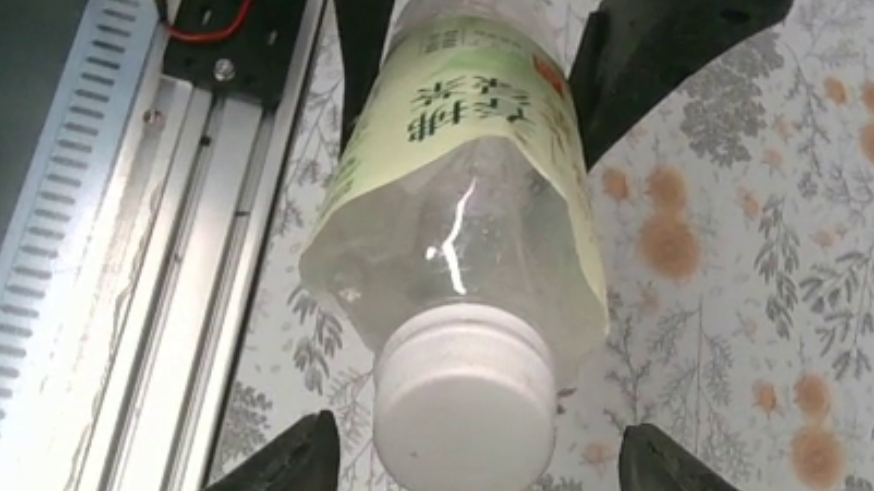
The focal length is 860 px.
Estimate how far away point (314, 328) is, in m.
0.496
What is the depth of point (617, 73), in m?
0.230
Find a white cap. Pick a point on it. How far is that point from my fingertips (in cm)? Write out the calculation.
Where the fingertips would meet: pixel (478, 441), depth ~ 14.9 cm
White cap: pixel (467, 382), depth ~ 13.1 cm
Ahead = object depth - fingertip depth = 13.1 - 14.9 = -1.8 cm
Right of the fingertips ~ -0.1 cm
Down from the fingertips ~ -1.1 cm
Distance = sqrt(ahead**2 + right**2 + down**2) = sqrt((-1.8)**2 + (-0.1)**2 + (-1.1)**2) = 2.1 cm
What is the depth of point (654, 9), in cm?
21.3
